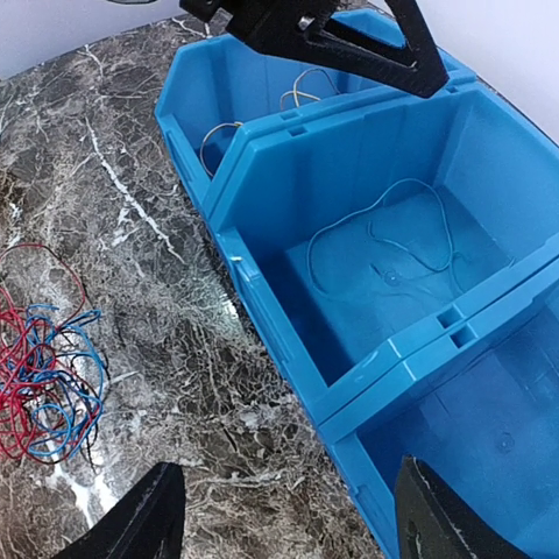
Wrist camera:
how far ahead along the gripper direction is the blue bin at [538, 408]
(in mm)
121 millimetres
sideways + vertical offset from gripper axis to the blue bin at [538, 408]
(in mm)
185 millimetres right, then 105 millimetres down
